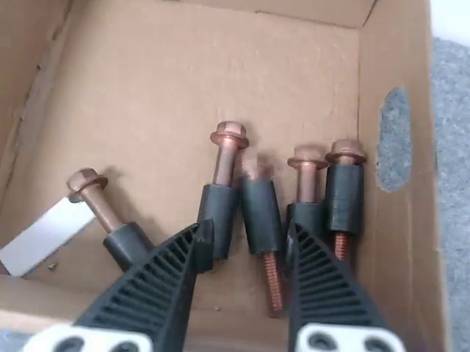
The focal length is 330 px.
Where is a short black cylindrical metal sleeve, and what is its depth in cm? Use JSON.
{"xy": [345, 179], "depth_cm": 16.6}
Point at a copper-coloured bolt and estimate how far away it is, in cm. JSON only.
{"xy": [309, 160], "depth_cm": 17.1}
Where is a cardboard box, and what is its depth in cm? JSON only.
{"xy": [118, 87], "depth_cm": 19.2}
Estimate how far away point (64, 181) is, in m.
0.175
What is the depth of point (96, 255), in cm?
16.7
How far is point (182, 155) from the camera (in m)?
0.183
